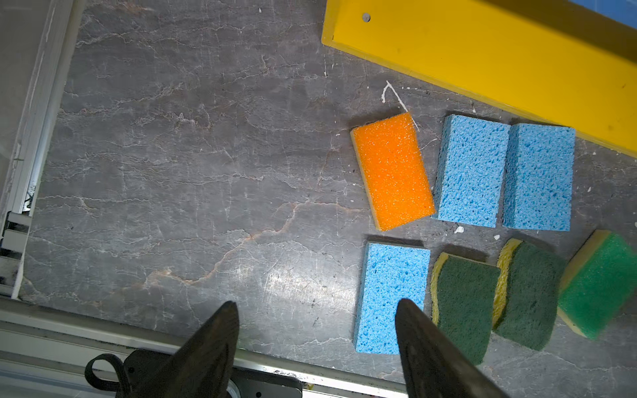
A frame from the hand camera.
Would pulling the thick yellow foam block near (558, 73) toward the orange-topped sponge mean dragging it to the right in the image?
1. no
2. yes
1
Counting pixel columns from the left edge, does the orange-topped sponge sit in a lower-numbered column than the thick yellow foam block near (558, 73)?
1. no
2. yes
2
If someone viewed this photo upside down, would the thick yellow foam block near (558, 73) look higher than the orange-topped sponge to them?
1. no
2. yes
1
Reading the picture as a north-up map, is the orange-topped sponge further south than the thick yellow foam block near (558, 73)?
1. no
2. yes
2
